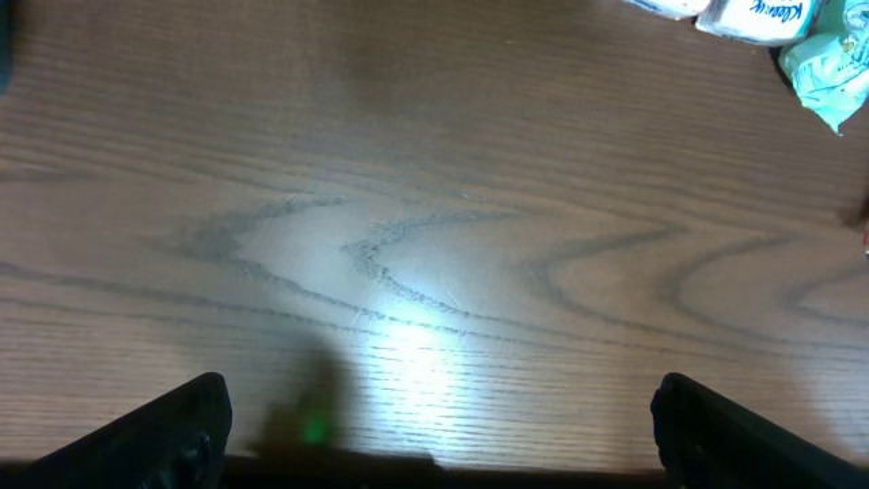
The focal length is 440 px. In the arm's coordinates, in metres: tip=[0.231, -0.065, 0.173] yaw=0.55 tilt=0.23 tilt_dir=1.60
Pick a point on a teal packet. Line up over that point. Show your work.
Teal packet: at (824, 61)
Going straight down, the gripper lands at: (401, 225)
Offset right in the image ≈ 0.238 m
Offset up in the image ≈ 0.097 m
Image right, in the arm's axes = (cos(yaw), sin(yaw)) = (cos(0.55), sin(0.55)) = (0.853, 0.523)
Image up, in the arm's axes = (-sin(yaw), cos(yaw)) = (-0.523, 0.853)
Move = offset right * image right + offset up * image up = 0.238 * (0.853, 0.523) + 0.097 * (-0.523, 0.853) = (0.152, 0.207) m
Target = tip + move = (0.231, -0.065) + (0.152, 0.207) = (0.383, 0.142) m
Distance to move = sqrt(0.152^2 + 0.207^2) = 0.257 m
Lined up to begin with (within 0.02 m)? 0.257 >= 0.02, so no
